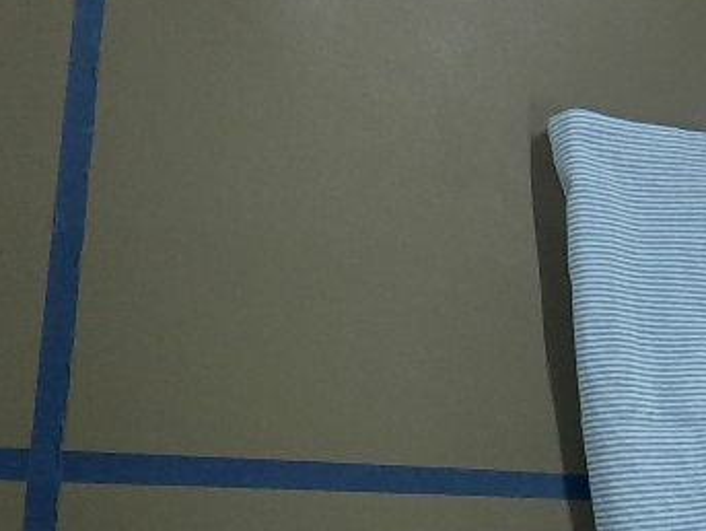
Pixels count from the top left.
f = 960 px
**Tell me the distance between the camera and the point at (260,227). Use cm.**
Roughly 35.1 centimetres from the viewpoint.

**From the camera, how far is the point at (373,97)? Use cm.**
Somewhere near 38.5 centimetres.

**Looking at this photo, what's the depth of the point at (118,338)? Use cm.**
Its depth is about 32.1 centimetres.

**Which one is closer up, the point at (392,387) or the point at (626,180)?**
Looks like the point at (392,387).

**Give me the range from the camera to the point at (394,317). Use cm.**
Roughly 35.8 centimetres from the viewpoint.

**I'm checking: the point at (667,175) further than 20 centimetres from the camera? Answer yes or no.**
yes

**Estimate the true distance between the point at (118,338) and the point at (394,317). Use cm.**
Roughly 10.0 centimetres in a straight line.

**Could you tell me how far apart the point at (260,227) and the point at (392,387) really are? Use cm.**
I get 7.5 centimetres.

